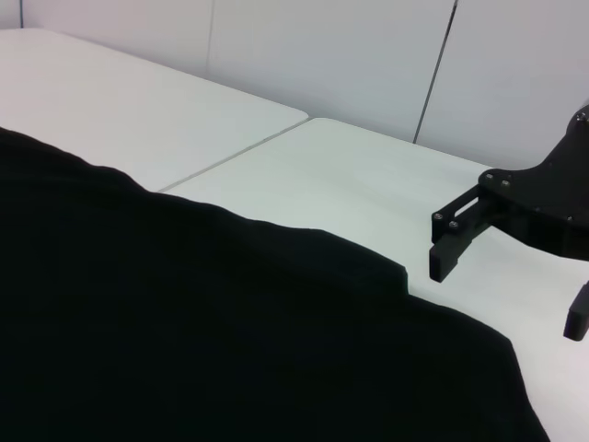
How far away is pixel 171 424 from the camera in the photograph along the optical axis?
31.2 cm

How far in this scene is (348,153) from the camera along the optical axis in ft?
2.50

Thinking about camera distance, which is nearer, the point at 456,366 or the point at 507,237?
the point at 456,366

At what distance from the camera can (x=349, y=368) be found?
1.197 feet

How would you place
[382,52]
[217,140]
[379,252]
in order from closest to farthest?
[379,252] < [217,140] < [382,52]

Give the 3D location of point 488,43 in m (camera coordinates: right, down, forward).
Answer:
(0.278, -0.252, 0.789)

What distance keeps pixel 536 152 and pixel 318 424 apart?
635 mm

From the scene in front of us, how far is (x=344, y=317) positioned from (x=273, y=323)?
5.5 cm

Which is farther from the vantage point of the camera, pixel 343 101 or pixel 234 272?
pixel 343 101

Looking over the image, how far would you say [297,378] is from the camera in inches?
14.00

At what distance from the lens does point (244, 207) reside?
0.57 metres

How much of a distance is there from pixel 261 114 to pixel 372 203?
286 mm

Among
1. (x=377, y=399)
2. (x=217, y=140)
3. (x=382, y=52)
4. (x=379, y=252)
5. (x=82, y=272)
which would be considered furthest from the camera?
(x=382, y=52)

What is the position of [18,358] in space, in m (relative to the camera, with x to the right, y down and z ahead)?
(-0.157, 0.079, 0.330)

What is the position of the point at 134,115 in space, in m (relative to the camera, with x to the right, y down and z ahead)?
(-0.198, -0.140, 0.727)

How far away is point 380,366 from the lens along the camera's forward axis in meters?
0.37

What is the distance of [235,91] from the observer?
2.989 ft

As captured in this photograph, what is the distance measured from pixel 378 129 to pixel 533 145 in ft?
0.74

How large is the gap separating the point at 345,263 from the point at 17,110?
1.450 feet

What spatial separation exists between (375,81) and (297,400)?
631 mm

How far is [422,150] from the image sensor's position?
0.83m

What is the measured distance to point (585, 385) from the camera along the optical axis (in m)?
0.41

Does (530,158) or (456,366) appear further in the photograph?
(530,158)
